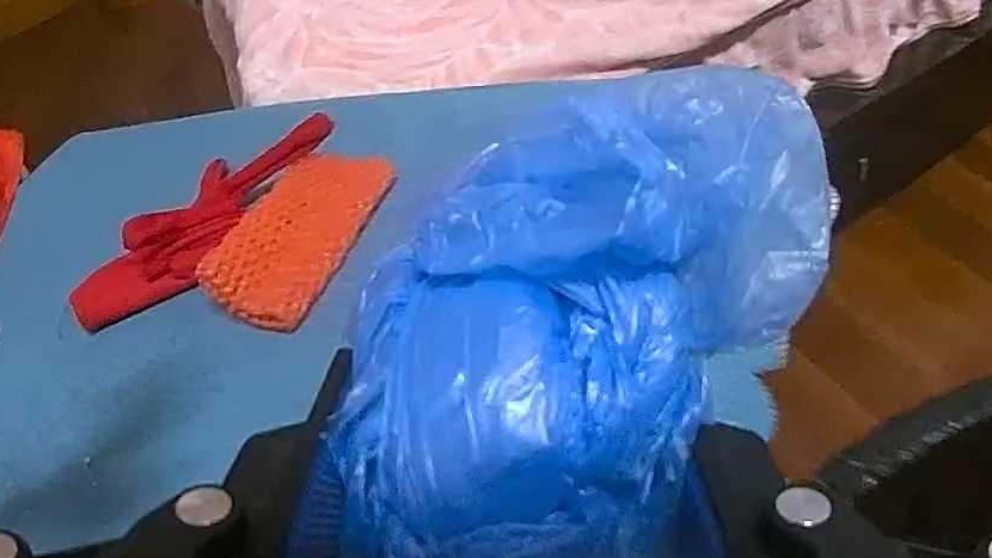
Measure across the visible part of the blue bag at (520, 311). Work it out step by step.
True span ≈ 4.8 cm
Opposite edges: (408, 244), (700, 419)
Apparent span = sqrt((700 - 408)^2 + (419 - 244)^2) = 340 px
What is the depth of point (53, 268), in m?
0.44
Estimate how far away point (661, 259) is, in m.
0.09
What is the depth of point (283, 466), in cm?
8.4
